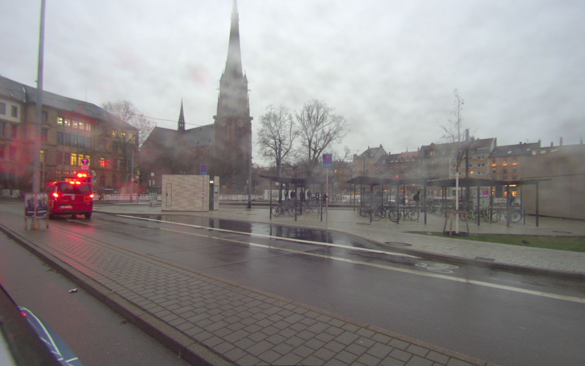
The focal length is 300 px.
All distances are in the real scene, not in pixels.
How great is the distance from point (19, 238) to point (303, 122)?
55.4 m

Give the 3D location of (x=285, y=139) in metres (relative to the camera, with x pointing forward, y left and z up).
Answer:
(68.62, 0.57, 9.29)

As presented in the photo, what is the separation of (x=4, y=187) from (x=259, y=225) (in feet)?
226

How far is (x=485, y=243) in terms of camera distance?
9.60m

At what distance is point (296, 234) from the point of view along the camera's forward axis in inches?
684

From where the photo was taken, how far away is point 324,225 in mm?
14996

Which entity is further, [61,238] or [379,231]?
[379,231]

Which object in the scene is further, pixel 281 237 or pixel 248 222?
pixel 281 237

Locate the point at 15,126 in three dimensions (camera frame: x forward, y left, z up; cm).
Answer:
(6262, 5624, 1118)

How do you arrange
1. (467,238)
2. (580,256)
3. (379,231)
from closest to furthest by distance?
(580,256) < (467,238) < (379,231)

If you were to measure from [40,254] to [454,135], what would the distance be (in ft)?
45.2

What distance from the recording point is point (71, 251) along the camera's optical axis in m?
6.80

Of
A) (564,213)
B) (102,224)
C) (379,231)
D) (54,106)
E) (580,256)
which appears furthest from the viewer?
(54,106)

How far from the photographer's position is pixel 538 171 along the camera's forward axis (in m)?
23.1

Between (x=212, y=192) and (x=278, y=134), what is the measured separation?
4629cm

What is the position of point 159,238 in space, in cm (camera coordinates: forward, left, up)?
(2318, 977, -414)

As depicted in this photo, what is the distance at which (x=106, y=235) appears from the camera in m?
10.2

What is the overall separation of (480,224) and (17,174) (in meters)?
74.9

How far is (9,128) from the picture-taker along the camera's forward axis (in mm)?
61515

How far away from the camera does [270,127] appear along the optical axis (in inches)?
2582

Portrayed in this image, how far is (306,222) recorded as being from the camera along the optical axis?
16.7 metres

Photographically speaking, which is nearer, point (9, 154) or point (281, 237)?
point (281, 237)

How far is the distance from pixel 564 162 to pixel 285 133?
182ft
